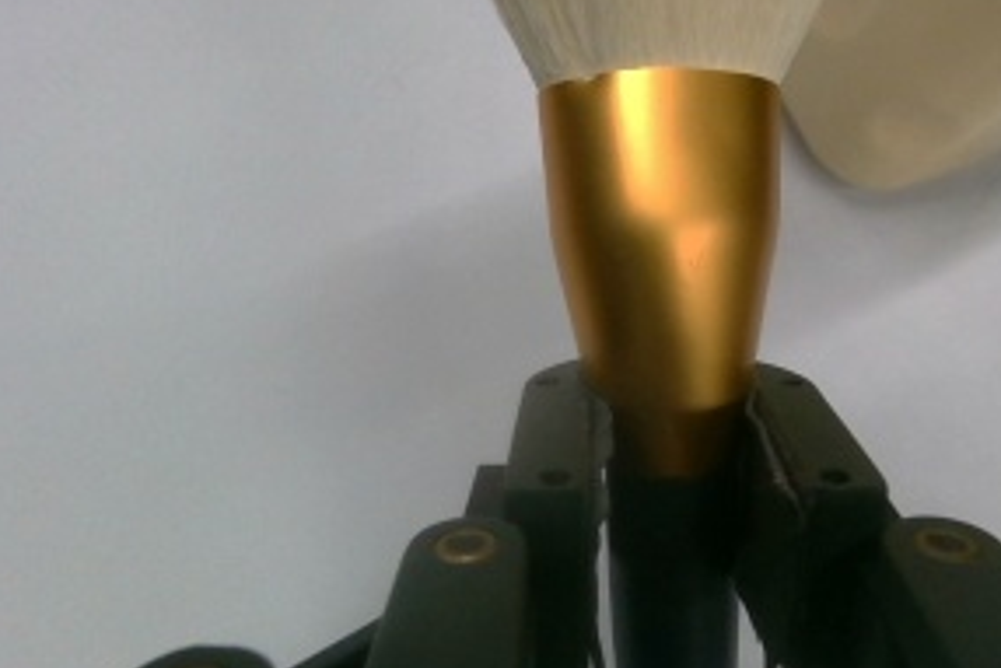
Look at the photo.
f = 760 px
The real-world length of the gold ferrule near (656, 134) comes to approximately 38 millimeters.
